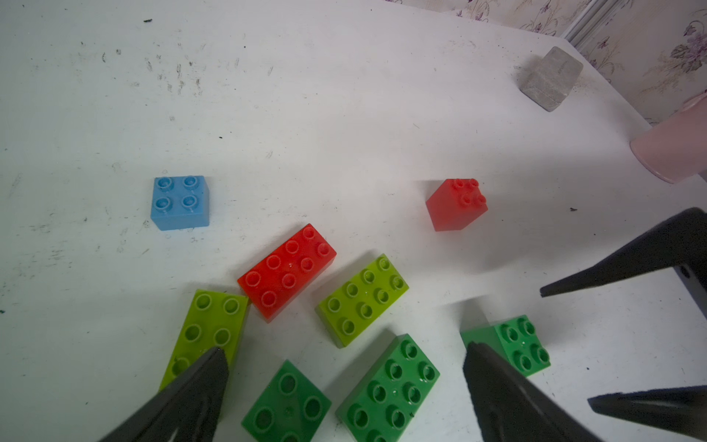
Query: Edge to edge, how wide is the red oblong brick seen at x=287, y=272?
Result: 3.1 cm, roughly.
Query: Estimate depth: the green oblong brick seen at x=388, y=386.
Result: Depth: 15.5 cm.
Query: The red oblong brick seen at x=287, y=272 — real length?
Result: 6.1 cm or so.
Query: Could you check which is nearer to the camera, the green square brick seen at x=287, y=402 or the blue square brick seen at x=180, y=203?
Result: It looks like the green square brick is nearer.
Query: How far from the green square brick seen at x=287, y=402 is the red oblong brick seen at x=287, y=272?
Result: About 7.1 cm apart.
